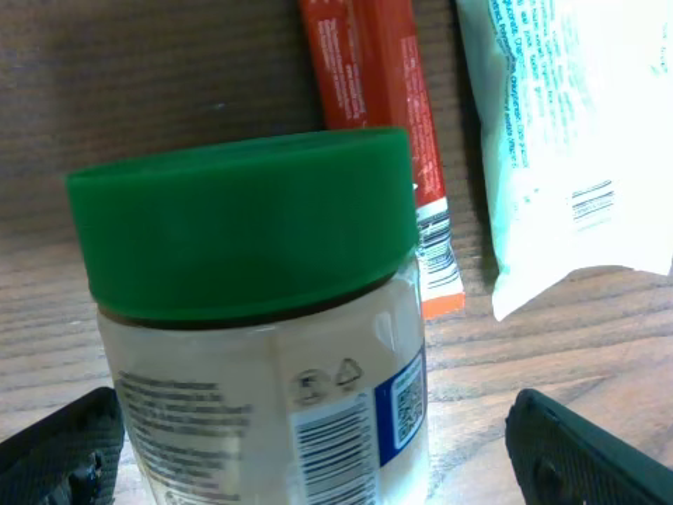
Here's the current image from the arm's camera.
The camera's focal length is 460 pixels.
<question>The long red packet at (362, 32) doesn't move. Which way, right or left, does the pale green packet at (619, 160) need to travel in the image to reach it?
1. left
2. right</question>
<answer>1</answer>
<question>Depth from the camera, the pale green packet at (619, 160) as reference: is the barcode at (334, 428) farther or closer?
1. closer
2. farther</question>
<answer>1</answer>
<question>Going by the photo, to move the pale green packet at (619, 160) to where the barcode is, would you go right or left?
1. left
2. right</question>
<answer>1</answer>
